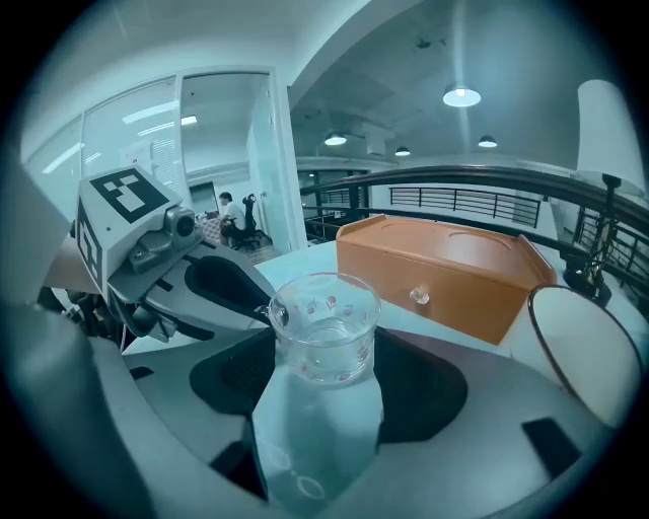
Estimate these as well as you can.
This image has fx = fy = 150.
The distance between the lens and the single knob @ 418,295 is 14.0 centimeters.
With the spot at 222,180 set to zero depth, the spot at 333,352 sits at -329.6 centimeters.
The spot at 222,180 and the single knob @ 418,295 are 473.9 centimeters apart.
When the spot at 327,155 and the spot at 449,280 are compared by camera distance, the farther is the spot at 327,155.
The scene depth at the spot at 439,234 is 18.0 centimeters.
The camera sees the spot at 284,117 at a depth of 118.0 centimeters.
